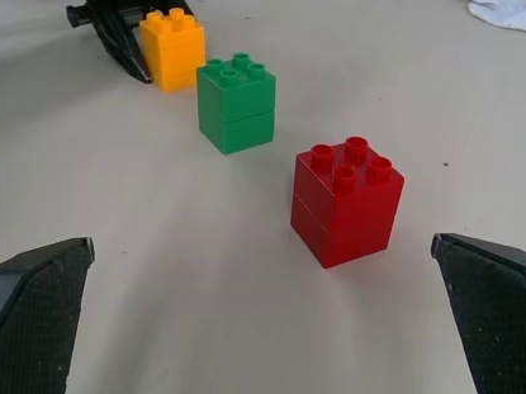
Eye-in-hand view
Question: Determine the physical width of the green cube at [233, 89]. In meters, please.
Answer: Something like 0.040 meters.

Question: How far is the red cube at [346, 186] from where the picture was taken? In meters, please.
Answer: About 0.179 meters from the camera.

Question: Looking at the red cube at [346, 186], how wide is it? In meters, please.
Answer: I'd say 0.041 meters.

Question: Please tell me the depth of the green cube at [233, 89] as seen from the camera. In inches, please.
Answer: I'd say 9.6 inches.

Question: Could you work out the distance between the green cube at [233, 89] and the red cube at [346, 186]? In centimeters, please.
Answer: Best guess: 9.2 centimeters.

